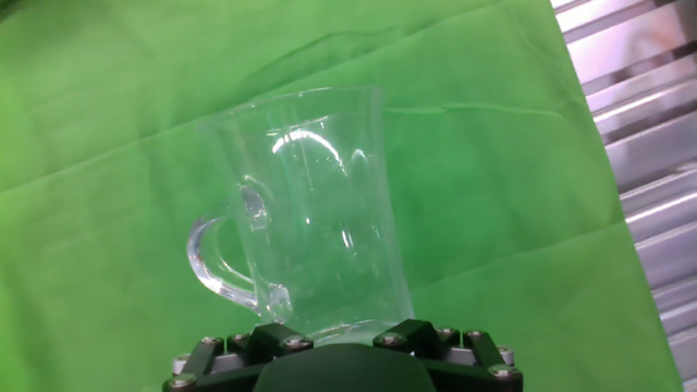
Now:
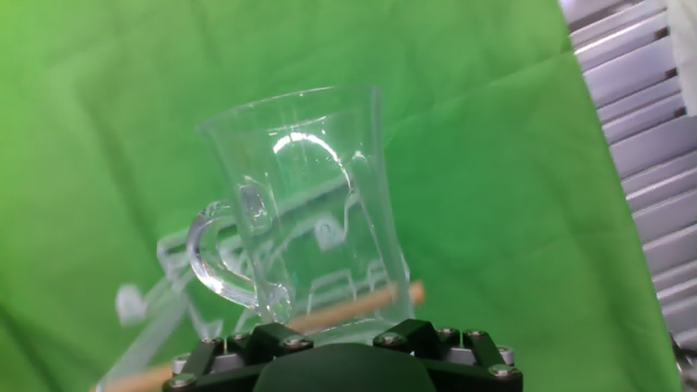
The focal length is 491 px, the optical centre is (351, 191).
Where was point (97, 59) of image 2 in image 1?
[16, 206]
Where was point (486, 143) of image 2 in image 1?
[509, 331]
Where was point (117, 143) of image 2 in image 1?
[32, 311]
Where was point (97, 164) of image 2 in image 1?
[6, 336]
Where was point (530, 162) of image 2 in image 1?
[568, 359]
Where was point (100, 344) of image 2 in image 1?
out of view
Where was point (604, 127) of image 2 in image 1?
[663, 317]
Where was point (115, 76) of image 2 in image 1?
[37, 228]
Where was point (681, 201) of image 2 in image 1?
out of view
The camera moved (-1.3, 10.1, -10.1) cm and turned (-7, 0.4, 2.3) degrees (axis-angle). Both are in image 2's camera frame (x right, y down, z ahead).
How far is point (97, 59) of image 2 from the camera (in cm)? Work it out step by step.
Same point in image 1: (16, 206)
Lens distortion: small
With the camera's turn undone = (16, 206) rotated by (7, -0.4, -2.3) degrees = (10, 159)
Parallax in y = 159 - 59 = 100 px
Pixels from centre = 159 - 191 = -32 px
Depth = (focal length * move down - pixels from centre * move ahead) / parallax = (491 * 10.1 - (-32) * (-10.1)) / 100 = (4959.1 - 323.2) / 100 = 4635.9 / 100 = 46.4 cm
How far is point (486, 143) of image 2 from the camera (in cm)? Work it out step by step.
Same point in image 1: (509, 331)
Lens distortion: small
With the camera's turn undone = (509, 331) rotated by (7, -0.4, -2.3) degrees = (505, 262)
Parallax in y = 262 - 143 = 119 px
Pixels from centre = 262 - 191 = 71 px
Depth = (focal length * move down - pixels from centre * move ahead) / parallax = (491 * 10.1 - 71 * (-10.1)) / 119 = (4959.1 - (-717.1)) / 119 = 5676.2 / 119 = 47.7 cm
